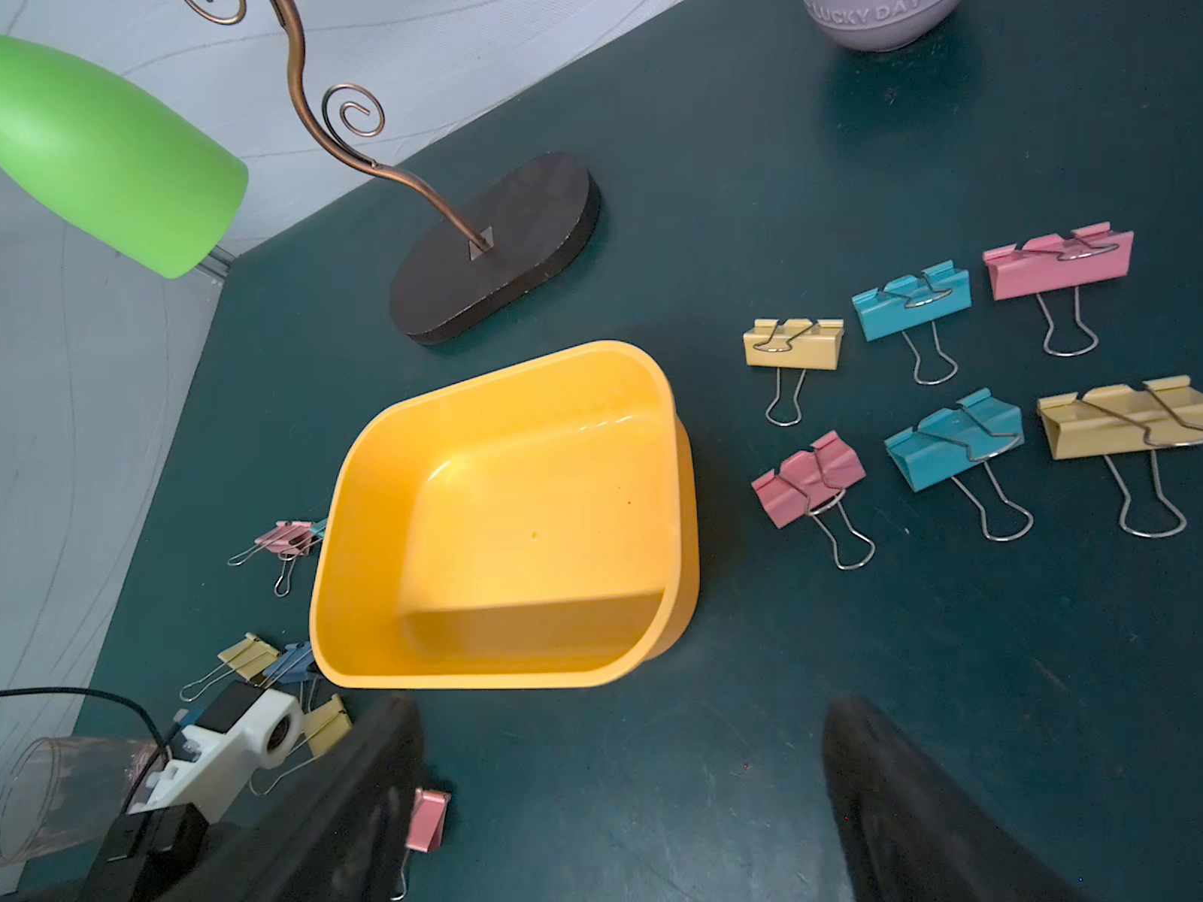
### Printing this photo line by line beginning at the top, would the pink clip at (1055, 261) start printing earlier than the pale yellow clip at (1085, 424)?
Yes.

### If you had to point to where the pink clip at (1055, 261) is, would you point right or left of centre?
Right.

